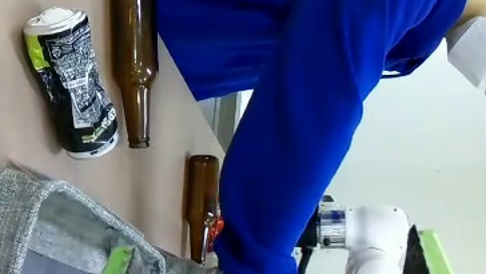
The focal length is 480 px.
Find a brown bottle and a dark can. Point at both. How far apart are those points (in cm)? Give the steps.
Brown bottle: at (131, 14), depth: about 54.1 cm
Dark can: at (58, 36), depth: about 38.1 cm
Gap across the image: about 6.8 cm
Depth gap = 54.1 - 38.1 = 16.0 cm
Distance = sqrt(gap across the image^2 + depth gap^2) = sqrt(6.8^2 + 16.0^2) = 17.4 cm
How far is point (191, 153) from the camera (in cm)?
85.9
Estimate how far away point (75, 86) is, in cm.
41.1
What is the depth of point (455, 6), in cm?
65.2
